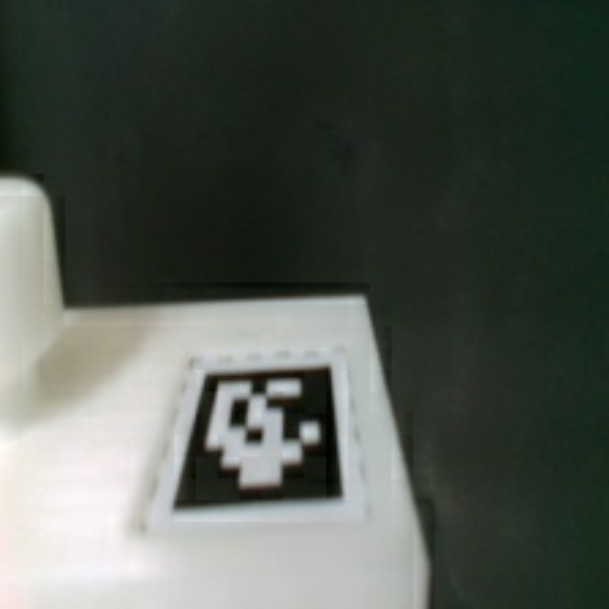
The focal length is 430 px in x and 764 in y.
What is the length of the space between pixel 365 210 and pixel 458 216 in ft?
0.10

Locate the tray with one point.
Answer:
(259,436)

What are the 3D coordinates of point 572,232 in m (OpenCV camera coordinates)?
(0.085, -0.012, 0.140)

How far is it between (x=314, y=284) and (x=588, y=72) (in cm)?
9.0

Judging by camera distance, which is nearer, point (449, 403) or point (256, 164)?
point (256, 164)

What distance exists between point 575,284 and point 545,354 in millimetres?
16

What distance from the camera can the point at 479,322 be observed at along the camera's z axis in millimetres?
145

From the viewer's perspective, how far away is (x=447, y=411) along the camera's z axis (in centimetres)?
15.1

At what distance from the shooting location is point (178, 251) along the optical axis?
13.5cm

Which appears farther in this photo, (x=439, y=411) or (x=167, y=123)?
(x=439, y=411)

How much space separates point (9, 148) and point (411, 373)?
0.13 m

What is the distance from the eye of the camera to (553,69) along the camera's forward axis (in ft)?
0.42

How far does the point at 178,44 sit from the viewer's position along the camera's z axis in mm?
122

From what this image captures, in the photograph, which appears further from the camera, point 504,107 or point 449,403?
point 449,403

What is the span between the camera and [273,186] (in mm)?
132

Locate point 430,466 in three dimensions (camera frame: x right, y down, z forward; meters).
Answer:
(0.044, 0.034, 0.156)

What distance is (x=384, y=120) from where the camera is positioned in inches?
5.09

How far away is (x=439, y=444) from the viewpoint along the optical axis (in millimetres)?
154
